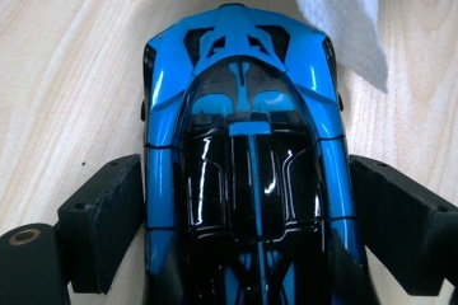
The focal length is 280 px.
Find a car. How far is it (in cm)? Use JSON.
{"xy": [253, 243], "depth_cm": 6.4}
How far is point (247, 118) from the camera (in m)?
0.074
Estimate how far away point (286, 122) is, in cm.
7.5
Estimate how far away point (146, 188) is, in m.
0.077
